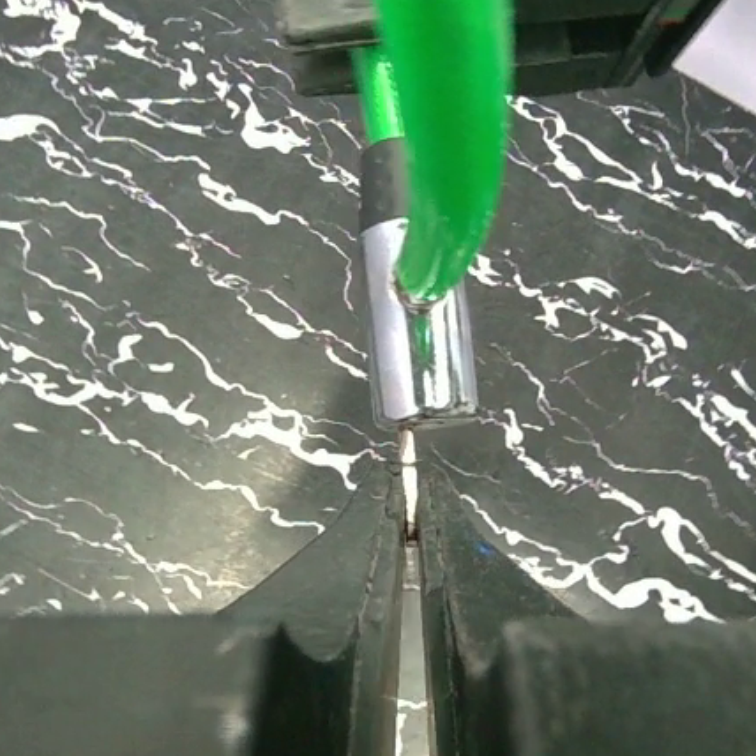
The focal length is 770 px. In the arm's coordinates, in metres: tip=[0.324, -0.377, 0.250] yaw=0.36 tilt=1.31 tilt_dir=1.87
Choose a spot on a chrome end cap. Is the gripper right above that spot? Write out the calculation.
Chrome end cap: at (421, 341)
Going straight down, the gripper lands at: (306, 633)
Offset right in the image ≈ -0.002 m
Offset up in the image ≈ 0.021 m
Image right, in the arm's axes = (cos(yaw), sin(yaw)) = (cos(0.36), sin(0.36)) = (0.936, 0.352)
Image up, in the arm's axes = (-sin(yaw), cos(yaw)) = (-0.352, 0.936)
Move = offset right × image right + offset up × image up = -0.002 × (0.936, 0.352) + 0.021 × (-0.352, 0.936) = (-0.009, 0.019) m
Goal = tip + move = (0.324, -0.377) + (-0.009, 0.019) = (0.315, -0.358) m
Distance to move = √((-0.009)² + 0.019²) = 0.021 m
Lined up (within 0.02 m)? 0.021 ≥ 0.02, so no
